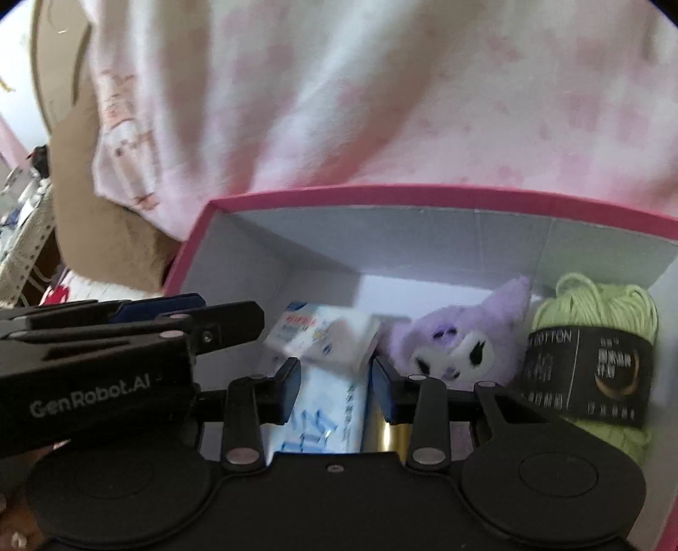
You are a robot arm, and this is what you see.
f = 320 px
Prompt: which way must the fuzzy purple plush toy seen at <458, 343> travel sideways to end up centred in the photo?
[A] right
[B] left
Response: [B] left

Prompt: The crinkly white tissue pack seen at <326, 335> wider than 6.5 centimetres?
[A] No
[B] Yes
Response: [A] No

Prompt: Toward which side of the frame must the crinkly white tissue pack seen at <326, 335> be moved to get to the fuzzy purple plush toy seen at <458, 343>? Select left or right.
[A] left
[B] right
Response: [B] right

